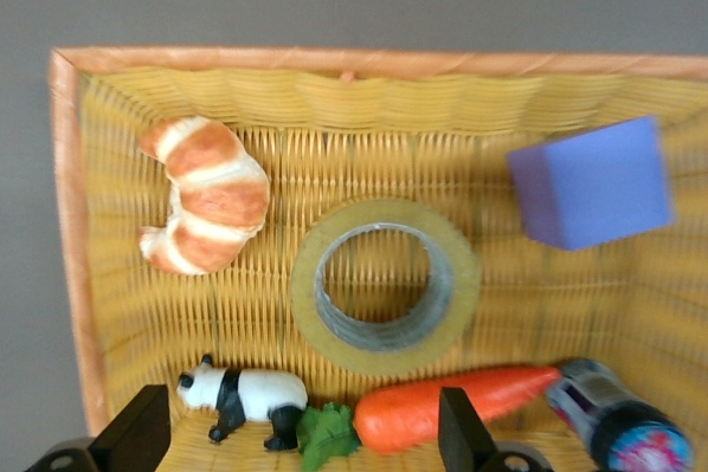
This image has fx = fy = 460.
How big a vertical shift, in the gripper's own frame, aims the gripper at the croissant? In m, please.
The tool-frame vertical offset from the gripper line to the croissant comes out to 0.085 meters up.
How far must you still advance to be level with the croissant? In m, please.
The approach-axis offset between the TCP and the croissant is 0.113 meters.
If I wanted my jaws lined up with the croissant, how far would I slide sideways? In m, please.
The left/right displacement of the croissant relative to the tool tip is 0.056 meters to the left.
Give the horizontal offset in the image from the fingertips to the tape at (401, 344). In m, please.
I need to move sideways to line up with the tape, and the move is 0.054 meters to the right.
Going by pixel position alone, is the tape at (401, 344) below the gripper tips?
No.
